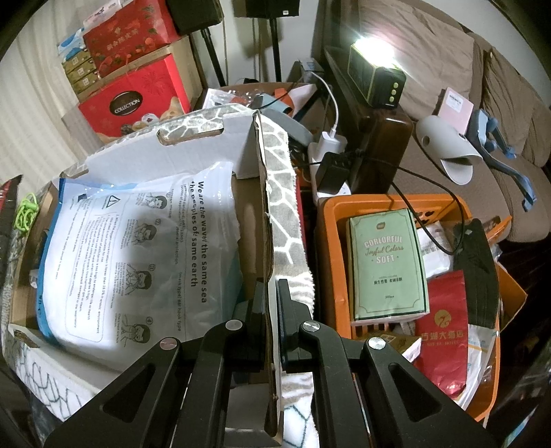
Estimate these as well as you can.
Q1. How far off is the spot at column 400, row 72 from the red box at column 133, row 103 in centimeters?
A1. About 65.1 cm.

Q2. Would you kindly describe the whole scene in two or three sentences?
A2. A dark gripper reaches in from the bottom of the view over a cluttered indoor area. On the left is a large open box holding a white plastic package with printed faces on it, and on the right is an orange container holding green, red and other packaged items. Red boxes are stacked at the upper left, and a brown cushioned sofa with assorted items on it is at the upper right.

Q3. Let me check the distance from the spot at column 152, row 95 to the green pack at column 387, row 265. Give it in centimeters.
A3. About 66.1 cm.

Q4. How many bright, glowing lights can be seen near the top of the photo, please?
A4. There is one bright, glowing light.

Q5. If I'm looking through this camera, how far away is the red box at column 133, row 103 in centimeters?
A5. About 44.0 cm.

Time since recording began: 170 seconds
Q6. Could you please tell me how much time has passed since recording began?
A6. 170 seconds

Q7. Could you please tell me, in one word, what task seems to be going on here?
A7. Packing

